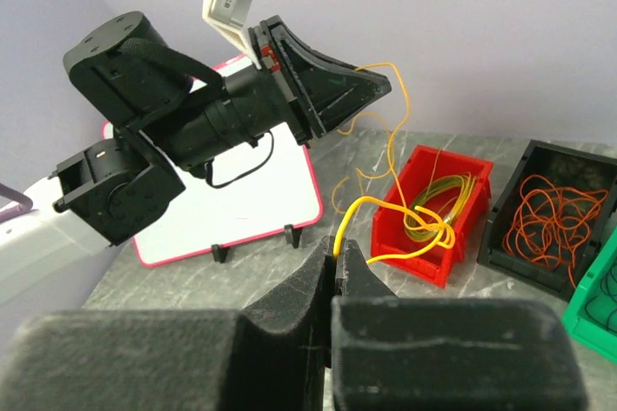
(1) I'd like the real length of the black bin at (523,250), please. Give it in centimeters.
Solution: 18.2 centimeters.
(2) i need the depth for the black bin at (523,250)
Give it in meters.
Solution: 0.506 meters.
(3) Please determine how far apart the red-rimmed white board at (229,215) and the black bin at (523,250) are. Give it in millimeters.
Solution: 476 millimeters.
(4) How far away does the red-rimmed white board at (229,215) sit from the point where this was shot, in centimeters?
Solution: 66.2 centimeters.
